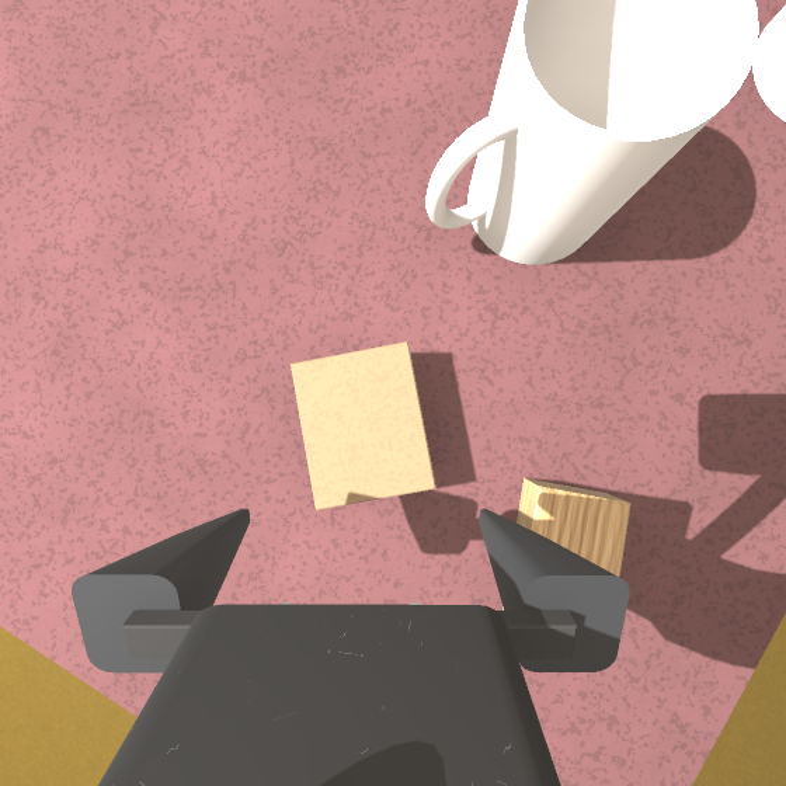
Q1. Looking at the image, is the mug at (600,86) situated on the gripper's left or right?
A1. Hmm, right.

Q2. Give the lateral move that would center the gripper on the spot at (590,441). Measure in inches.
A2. About 5.3 in to the right.

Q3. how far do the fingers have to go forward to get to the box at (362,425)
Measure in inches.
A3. Around 2.2 in to go.

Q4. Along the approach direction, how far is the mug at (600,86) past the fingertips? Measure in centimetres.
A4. Roughly 9.6 cm ahead of the tips.

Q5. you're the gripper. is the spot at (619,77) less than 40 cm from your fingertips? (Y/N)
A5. Y

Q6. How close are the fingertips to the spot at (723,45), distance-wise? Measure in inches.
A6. About 9.0 in straight-line.

